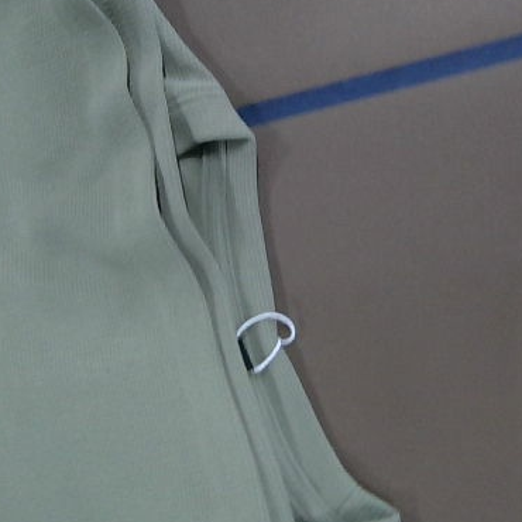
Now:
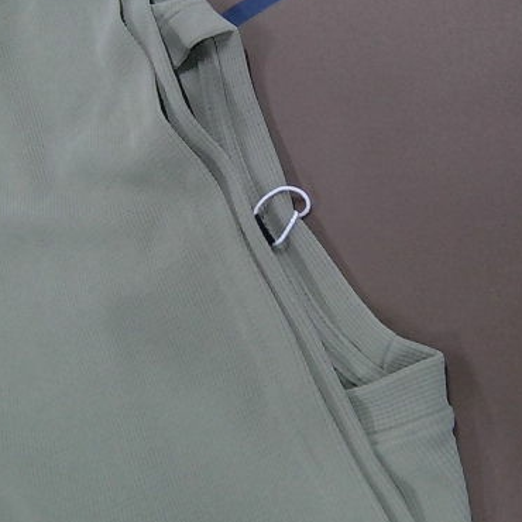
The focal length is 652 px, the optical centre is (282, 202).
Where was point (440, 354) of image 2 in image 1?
[397, 515]
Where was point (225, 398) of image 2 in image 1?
[171, 508]
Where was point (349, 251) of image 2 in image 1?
[326, 392]
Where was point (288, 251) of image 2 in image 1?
[264, 378]
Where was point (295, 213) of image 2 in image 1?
[279, 341]
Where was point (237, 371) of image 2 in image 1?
[189, 486]
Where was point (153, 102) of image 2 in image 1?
[148, 190]
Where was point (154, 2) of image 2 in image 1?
[167, 76]
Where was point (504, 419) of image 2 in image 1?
out of view
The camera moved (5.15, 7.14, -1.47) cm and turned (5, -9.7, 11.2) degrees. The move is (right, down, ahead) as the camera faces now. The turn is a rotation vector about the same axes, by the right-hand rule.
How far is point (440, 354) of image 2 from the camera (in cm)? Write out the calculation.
Same point in image 1: (397, 515)
Lens distortion: small
Without the rotation = (397, 515) rotated by (-5, 9.7, -11.2) degrees = (596, 565)
Parallax in y = 565 - 354 = 211 px
Pixels from centre = 565 - 202 = 363 px
Depth = (focal length × move down - pixels from centre × move ahead) / parallax = (652 × 7.14 - 363 × (-1.47)) / 211 = (4655.28 - (-533.61)) / 211 = 5188.89 / 211 = 24.6 cm
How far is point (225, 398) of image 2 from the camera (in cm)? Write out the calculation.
Same point in image 1: (171, 508)
Lens distortion: small
Without the rotation = (171, 508) rotated by (-5, 9.7, -11.2) degrees = (349, 584)
Parallax in y = 584 - 398 = 186 px
Pixels from centre = 584 - 202 = 382 px
Depth = (focal length × move down - pixels from centre × move ahead) / parallax = (652 × 7.14 - 382 × (-1.47)) / 186 = (4655.28 - (-561.54)) / 186 = 5216.82 / 186 = 28.0 cm
